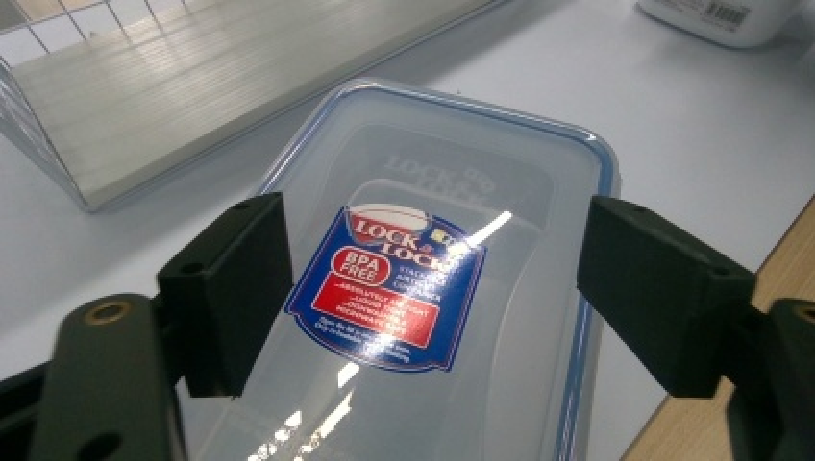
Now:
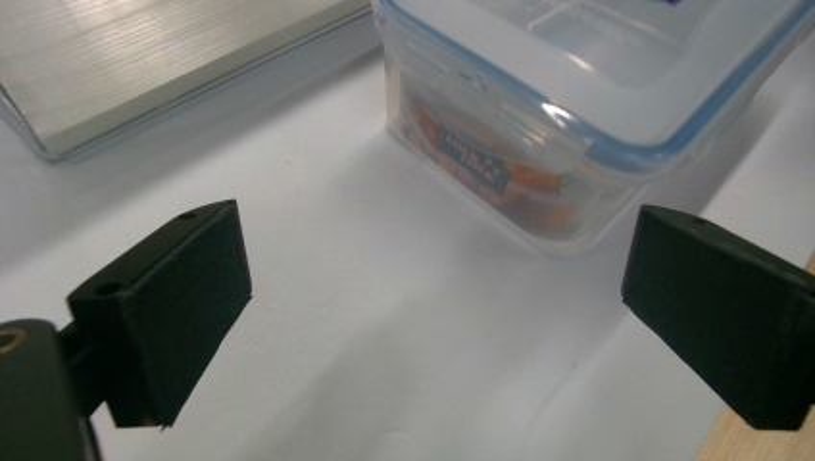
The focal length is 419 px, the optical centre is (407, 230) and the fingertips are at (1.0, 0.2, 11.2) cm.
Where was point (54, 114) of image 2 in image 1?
[95, 173]
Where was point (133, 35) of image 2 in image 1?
[160, 102]
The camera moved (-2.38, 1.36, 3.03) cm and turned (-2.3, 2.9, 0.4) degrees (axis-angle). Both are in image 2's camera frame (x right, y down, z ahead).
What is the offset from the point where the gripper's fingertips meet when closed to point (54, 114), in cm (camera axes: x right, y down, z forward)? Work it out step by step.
Same point in image 1: (95, 173)
Lens distortion: small
Corrected for the turn = (95, 173) rotated by (2.3, -2.9, -0.4) degrees = (58, 155)
Shift in y = 155 − 114 = 41 px
Pixels from centre = 155 − 230 = -75 px
Depth = (focal length × move down − pixels from centre × move ahead) ÷ shift = (419 × 1.36 − (-75) × 3.03) ÷ 41 = (569.84 − (-227.25)) ÷ 41 = 797.09 ÷ 41 = 19.4 cm
Right of the camera ≈ -16.5 cm
Down from the camera ≈ -5.5 cm
Offset = (right, down, depth) − fingertips = (-16.5, -5.5, 19.4) − (1.0, 0.2, 11.2) = (-17.5, -5.7, 8.2) cm
Between the fingers? no
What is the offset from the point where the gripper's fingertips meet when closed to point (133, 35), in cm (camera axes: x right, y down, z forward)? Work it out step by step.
Same point in image 1: (160, 102)
Lens distortion: small
Corrected for the turn = (160, 102) rotated by (2.3, -2.9, -0.4) degrees = (126, 81)
Shift in y = 81 − 35 = 46 px
Pixels from centre = 81 − 230 = -149 px
Depth = (focal length × move down − pixels from centre × move ahead) ÷ shift = (419 × 1.36 − (-149) × 3.03) ÷ 46 = (569.84 − (-451.47)) ÷ 46 = 1021.31 ÷ 46 = 22.2 cm
Right of the camera ≈ -14.7 cm
Down from the camera ≈ -10.5 cm
Offset = (right, down, depth) − fingertips = (-14.7, -10.5, 22.2) − (1.0, 0.2, 11.2) = (-15.7, -10.7, 11.0) cm
Between the fingers? no
